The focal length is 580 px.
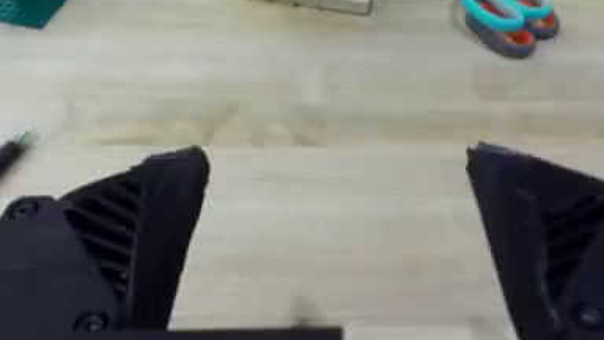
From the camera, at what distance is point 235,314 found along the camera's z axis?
0.368 meters

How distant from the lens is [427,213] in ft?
1.323

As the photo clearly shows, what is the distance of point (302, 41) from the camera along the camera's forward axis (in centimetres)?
50.4

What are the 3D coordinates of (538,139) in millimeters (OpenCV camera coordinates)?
(183, -24, 436)

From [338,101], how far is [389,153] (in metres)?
0.064

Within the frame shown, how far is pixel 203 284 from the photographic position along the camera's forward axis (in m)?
0.380

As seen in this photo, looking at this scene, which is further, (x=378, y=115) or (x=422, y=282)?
(x=378, y=115)

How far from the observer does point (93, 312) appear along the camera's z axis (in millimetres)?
117

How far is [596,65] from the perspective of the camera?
0.480 metres

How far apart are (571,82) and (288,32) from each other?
248 mm

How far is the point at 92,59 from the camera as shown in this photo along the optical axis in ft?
1.632

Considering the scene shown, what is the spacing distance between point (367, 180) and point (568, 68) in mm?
213

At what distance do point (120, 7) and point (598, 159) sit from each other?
43.3 centimetres

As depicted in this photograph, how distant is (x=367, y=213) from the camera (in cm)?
40.5

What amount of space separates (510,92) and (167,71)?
0.942 ft

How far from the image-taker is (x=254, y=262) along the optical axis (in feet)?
1.269

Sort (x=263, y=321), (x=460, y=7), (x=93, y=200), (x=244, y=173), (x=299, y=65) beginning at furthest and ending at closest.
(x=460, y=7)
(x=299, y=65)
(x=244, y=173)
(x=263, y=321)
(x=93, y=200)

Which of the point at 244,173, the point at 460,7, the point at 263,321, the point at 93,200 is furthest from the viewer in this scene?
the point at 460,7

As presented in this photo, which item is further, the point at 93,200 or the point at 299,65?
the point at 299,65

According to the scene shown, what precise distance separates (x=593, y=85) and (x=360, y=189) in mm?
225

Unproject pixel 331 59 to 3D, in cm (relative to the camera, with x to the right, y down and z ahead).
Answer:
(2.5, -9.6, 49.2)

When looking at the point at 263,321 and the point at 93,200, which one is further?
the point at 263,321

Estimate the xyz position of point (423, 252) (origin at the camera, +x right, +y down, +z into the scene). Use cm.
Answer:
(8.2, 5.5, 38.6)
